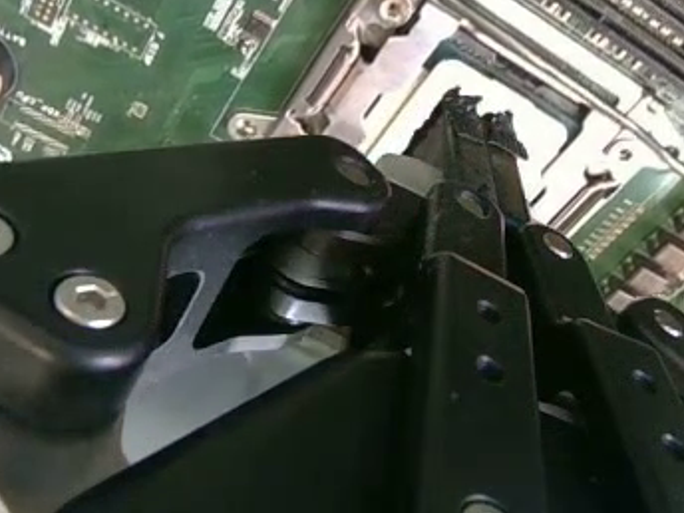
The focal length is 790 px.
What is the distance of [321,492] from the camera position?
0.231 feet

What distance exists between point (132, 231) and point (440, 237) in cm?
4.5

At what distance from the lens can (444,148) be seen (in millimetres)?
143

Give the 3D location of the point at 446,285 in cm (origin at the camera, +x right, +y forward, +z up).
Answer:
(1.2, 9.4, -0.3)

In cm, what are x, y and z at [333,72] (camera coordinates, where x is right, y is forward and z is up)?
(-0.2, 18.3, 4.3)

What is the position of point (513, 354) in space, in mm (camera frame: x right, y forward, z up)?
(19, 87, -11)

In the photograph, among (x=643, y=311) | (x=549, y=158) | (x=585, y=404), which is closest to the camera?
(x=585, y=404)

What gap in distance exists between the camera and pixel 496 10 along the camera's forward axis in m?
0.174

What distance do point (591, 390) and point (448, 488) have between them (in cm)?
3.2

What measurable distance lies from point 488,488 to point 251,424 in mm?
22

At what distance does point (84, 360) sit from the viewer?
6.9cm

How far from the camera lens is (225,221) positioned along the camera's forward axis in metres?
0.092

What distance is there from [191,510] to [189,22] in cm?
14.6

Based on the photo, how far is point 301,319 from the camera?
0.360 feet

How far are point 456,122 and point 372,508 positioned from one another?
0.309 feet

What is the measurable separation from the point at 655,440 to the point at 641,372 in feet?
0.043

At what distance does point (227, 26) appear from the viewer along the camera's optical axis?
0.187 meters

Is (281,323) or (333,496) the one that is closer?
(333,496)

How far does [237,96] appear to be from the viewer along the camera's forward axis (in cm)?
19.9

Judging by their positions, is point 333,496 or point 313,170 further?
point 313,170

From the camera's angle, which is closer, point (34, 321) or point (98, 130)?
point (34, 321)

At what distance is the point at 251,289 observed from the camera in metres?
0.108

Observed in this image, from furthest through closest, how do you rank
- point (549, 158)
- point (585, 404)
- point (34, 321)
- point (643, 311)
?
point (549, 158), point (643, 311), point (585, 404), point (34, 321)
